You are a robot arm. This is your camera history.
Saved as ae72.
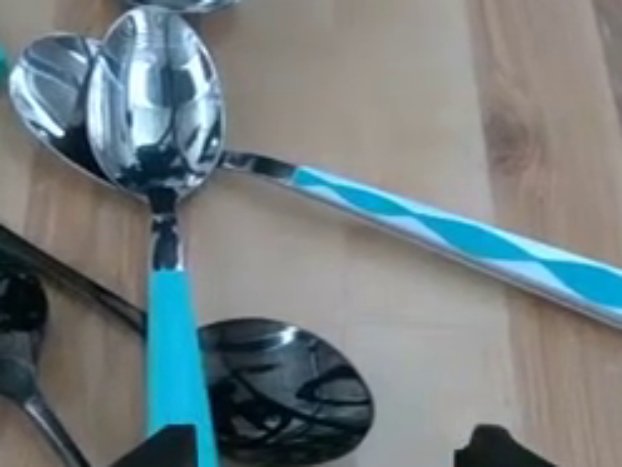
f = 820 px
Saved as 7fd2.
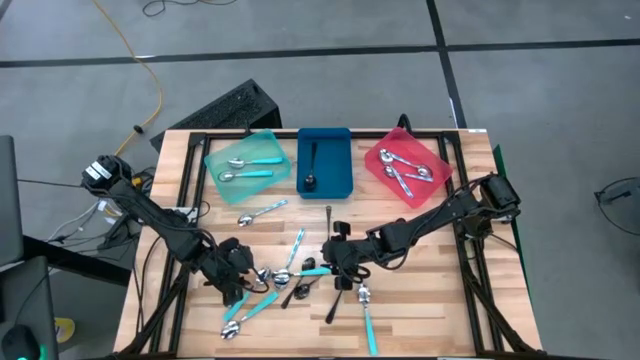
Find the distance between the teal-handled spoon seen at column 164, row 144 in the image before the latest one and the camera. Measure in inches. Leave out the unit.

8.6

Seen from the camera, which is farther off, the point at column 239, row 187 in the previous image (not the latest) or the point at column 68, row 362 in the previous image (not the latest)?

point at column 239, row 187 in the previous image (not the latest)

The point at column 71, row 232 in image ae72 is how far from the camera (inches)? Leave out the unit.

8.7

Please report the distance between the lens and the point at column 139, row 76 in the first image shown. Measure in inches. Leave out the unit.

8.6

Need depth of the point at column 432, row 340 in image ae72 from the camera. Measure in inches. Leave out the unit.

8.6

